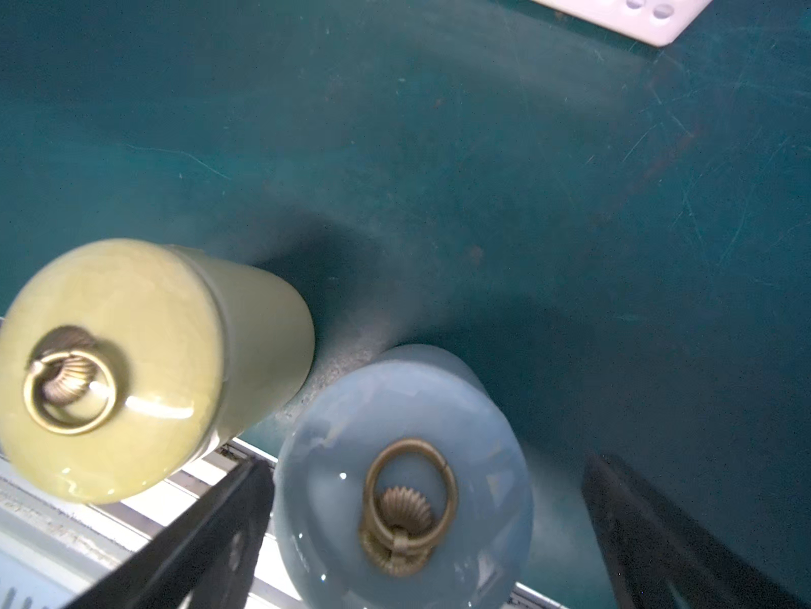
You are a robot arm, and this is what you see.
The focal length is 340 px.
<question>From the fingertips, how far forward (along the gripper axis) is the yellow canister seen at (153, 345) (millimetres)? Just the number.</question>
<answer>28</answer>
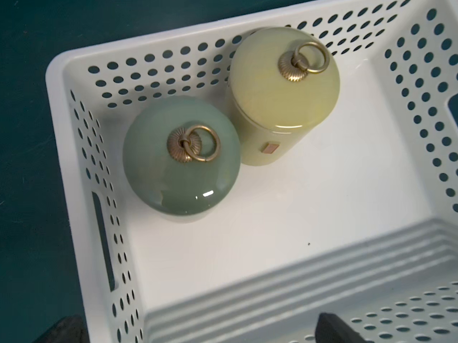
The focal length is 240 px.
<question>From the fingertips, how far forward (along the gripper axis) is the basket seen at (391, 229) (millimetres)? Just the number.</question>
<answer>134</answer>
